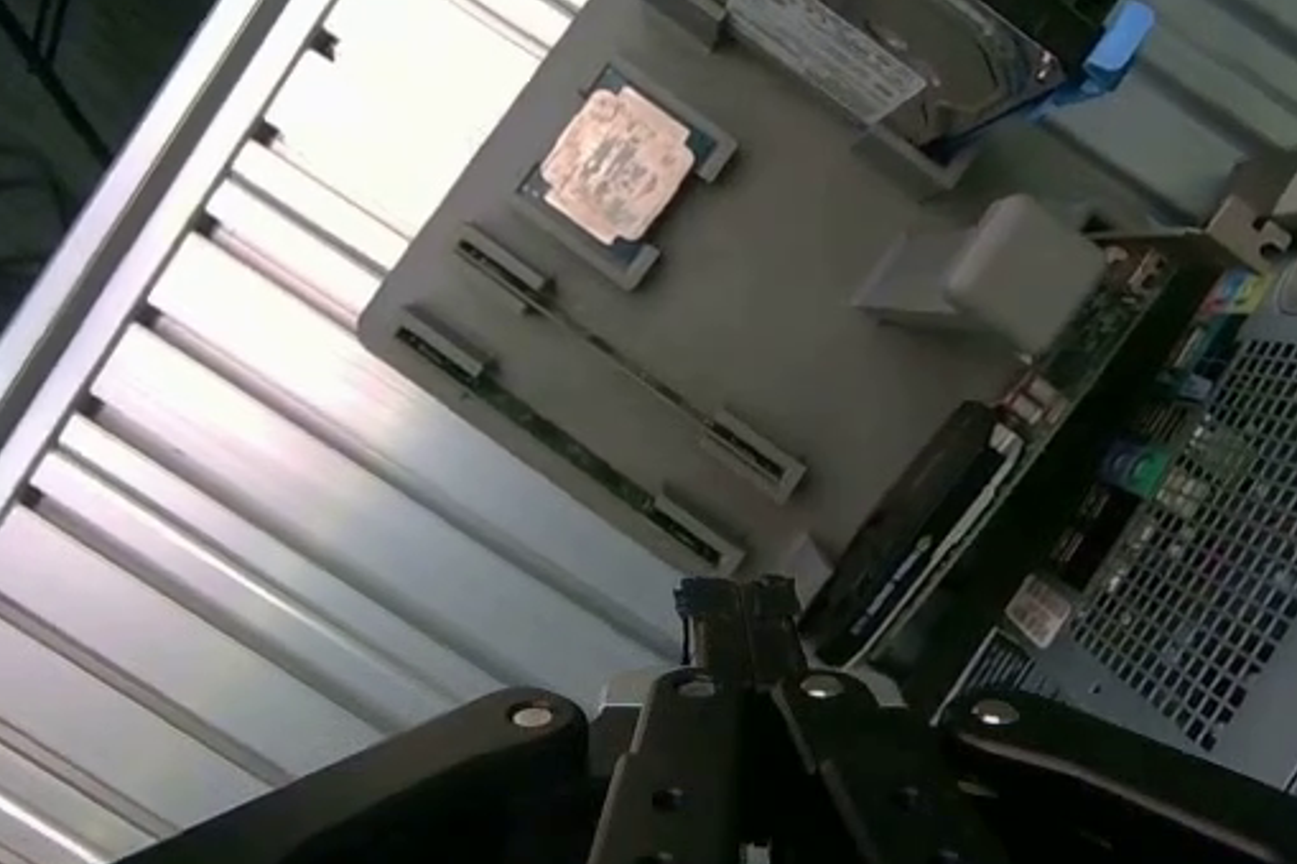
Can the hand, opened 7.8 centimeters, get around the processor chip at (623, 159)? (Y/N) Y.
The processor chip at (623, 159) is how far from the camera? 35.0 centimeters.
